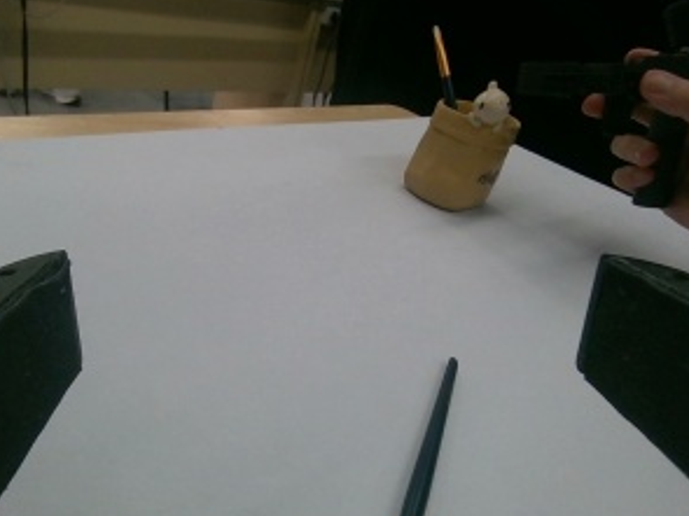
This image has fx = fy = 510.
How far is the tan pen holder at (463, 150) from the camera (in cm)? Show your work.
Actual span ≈ 7.1 cm
Edges: (437, 206), (473, 125)
Span in the image = √((473 − 437)² + (206 − 125)²) = 89 px
Distance from the camera = focal length × actual span ÷ span in the image = 510 × 7.1 ÷ 89 = 40.7 cm
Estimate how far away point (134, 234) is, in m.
0.307
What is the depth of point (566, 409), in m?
0.255
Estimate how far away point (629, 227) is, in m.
0.487
